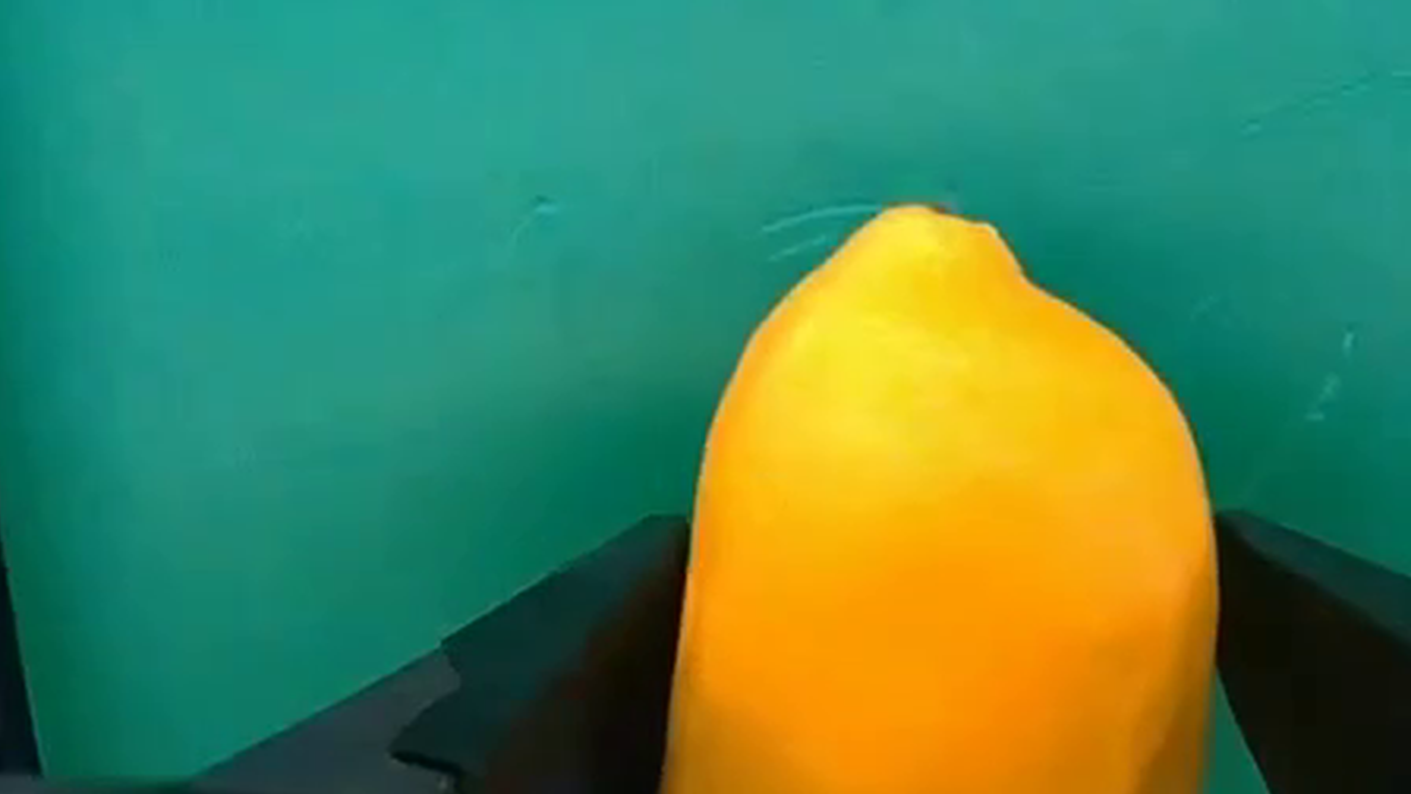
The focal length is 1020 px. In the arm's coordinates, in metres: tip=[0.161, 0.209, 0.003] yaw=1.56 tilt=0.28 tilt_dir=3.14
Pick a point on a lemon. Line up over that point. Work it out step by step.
Lemon: pixel (930, 603)
Where the gripper would land: (940, 573)
Offset right in the picture ≈ -0.003 m
Offset up in the picture ≈ 0.005 m (measured in the arm's xy plane; from this camera angle, the point appears below the landing spot)
Picture right, in the arm's axes = (cos(yaw), sin(yaw)) = (cos(1.56), sin(1.56)) = (0.011, 1.000)
Picture up, in the arm's axes = (-sin(yaw), cos(yaw)) = (-1.000, 0.011)
Move = offset right × picture right + offset up × picture up = -0.003 × (0.011, 1.000) + 0.005 × (-1.000, 0.011) = (-0.005, -0.003) m
Target = tip + move = (0.161, 0.209) + (-0.005, -0.003) = (0.156, 0.206) m
Distance to move = √((-0.005)² + (-0.003)²) = 0.006 m
Lined up to begin with (within 0.02 m)? 0.006 < 0.02, so yes
